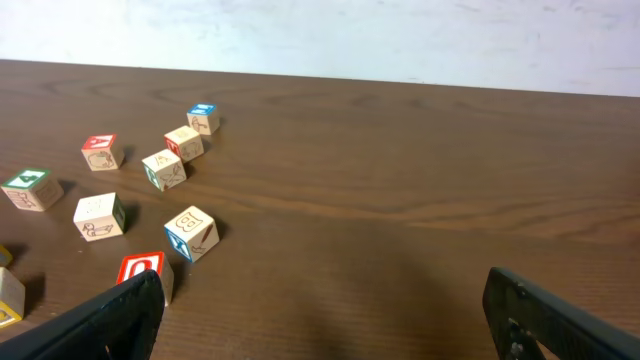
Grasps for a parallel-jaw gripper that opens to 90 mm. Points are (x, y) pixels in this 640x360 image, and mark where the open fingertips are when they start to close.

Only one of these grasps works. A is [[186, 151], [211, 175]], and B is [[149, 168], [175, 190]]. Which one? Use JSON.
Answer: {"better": "B", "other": "misses"}

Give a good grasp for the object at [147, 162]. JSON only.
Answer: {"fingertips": [[143, 188], [192, 171]]}

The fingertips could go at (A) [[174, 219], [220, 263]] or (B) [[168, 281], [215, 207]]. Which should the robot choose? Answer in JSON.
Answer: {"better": "A", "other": "blocked"}

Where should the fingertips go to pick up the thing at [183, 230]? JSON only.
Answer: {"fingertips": [[146, 241], [242, 240]]}

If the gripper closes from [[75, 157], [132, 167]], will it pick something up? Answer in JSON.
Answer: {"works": true}

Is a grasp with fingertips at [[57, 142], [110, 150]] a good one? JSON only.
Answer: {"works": false, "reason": "finger_hits_object"}

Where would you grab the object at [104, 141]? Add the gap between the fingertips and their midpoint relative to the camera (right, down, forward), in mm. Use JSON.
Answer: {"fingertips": [[83, 161], [130, 157]], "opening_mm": 52, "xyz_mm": [-244, -22, 374]}

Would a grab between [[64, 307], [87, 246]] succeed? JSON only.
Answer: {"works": false, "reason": "misses"}

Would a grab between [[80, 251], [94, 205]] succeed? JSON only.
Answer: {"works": true}

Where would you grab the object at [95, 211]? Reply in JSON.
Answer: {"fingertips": [[72, 229], [136, 217]]}

